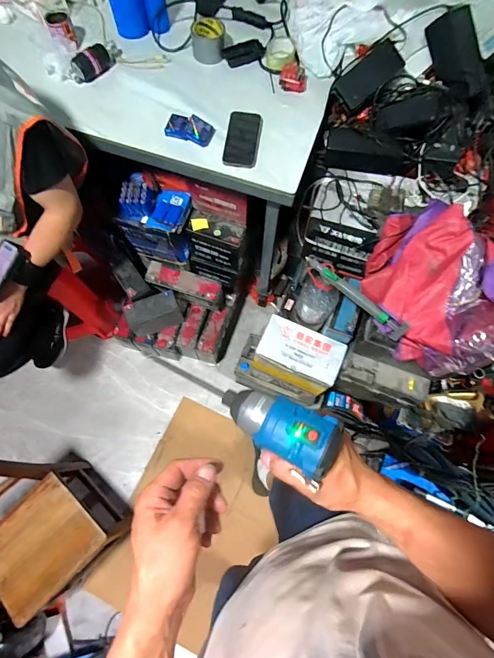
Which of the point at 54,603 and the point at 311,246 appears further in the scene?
the point at 54,603

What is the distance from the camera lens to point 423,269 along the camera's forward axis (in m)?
0.807

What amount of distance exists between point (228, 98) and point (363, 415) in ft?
3.722

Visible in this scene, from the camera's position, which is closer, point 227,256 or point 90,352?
point 227,256

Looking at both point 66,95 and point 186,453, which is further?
point 186,453

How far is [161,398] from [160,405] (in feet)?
0.099

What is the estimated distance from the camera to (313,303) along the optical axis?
1.009 m

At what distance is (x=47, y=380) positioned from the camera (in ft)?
4.533

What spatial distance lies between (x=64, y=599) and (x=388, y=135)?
1.701 m

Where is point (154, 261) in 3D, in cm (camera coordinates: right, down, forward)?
(-32.4, -23.7, 120.8)

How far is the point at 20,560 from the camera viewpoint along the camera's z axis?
95.7 cm

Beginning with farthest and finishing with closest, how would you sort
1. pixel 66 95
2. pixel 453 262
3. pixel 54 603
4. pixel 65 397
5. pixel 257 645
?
pixel 65 397 > pixel 54 603 > pixel 66 95 > pixel 453 262 > pixel 257 645

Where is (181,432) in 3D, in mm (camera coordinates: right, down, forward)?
(-259, 409, 1366)

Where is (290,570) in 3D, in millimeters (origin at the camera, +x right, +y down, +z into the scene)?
(48, 266, 380)

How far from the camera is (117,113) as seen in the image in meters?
0.894

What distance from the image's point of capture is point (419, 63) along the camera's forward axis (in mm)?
899

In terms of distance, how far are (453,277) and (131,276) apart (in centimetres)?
95.7

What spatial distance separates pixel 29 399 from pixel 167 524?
129.2cm

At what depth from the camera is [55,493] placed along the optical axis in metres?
1.011

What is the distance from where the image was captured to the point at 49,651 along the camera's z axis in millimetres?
1089

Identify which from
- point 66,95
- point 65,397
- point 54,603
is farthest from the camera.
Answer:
point 65,397

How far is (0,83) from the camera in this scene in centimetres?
61.5

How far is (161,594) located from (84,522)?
87.7 centimetres
